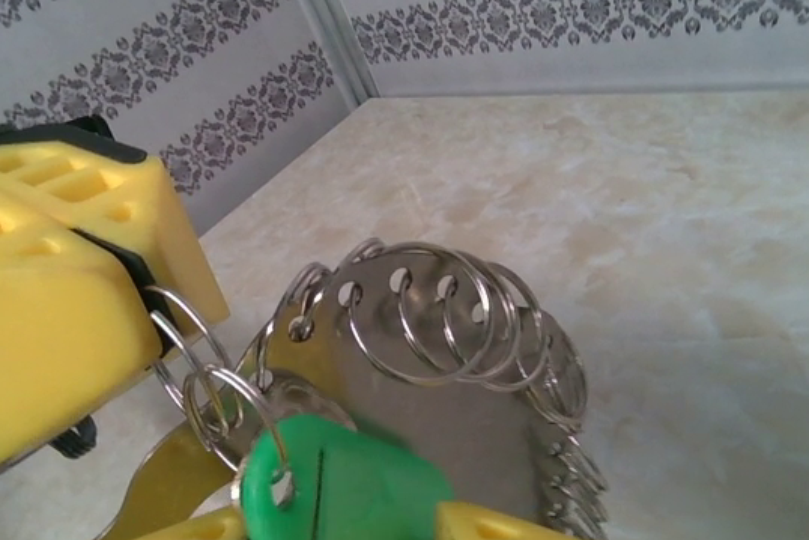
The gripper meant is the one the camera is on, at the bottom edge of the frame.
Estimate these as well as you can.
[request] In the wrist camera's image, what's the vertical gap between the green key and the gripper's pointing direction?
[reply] Up by 0.6 centimeters
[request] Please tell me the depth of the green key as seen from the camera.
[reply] 8.6 centimeters
